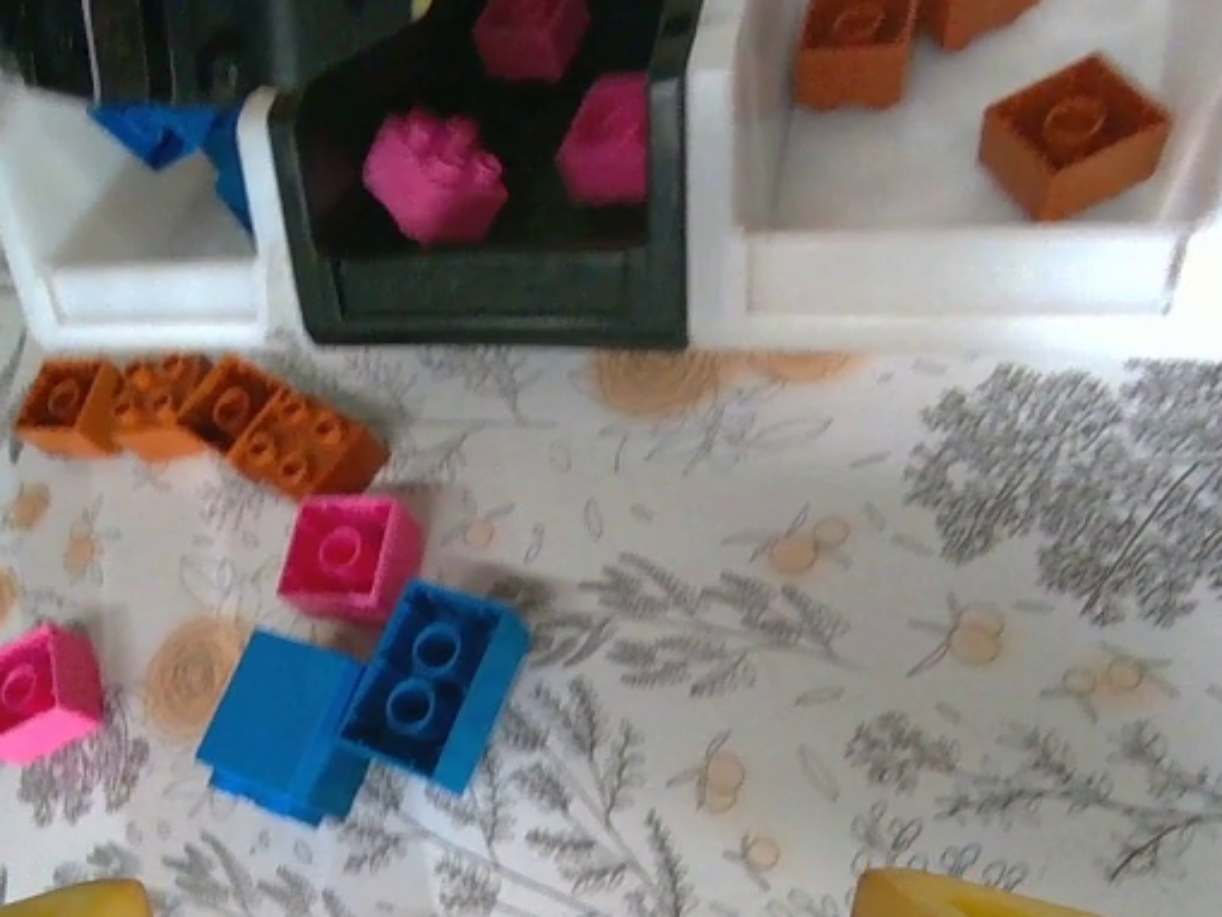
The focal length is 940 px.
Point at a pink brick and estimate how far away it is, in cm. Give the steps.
Pixel: (39, 699)
Endpoints: (8, 646), (58, 747)
Span in pixels = sqrt((58 - 8)**2 + (747 - 646)**2) = 113 px
Real span ~ 3.6 cm
Depth = focal length * real span / span in pixels = 940 * 3.6 / 113 = 29.9 cm
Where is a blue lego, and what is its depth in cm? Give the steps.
Pixel: (433, 687)
Endpoints: (401, 764), (473, 596)
Span in pixels = sqrt((473 - 401)**2 + (764 - 596)**2) = 183 px
Real span ~ 4.7 cm
Depth = focal length * real span / span in pixels = 940 * 4.7 / 183 = 24.1 cm
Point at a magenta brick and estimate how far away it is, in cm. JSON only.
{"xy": [606, 152], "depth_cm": 28.2}
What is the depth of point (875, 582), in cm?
23.4
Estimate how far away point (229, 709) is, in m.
0.24
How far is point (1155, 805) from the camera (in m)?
0.20
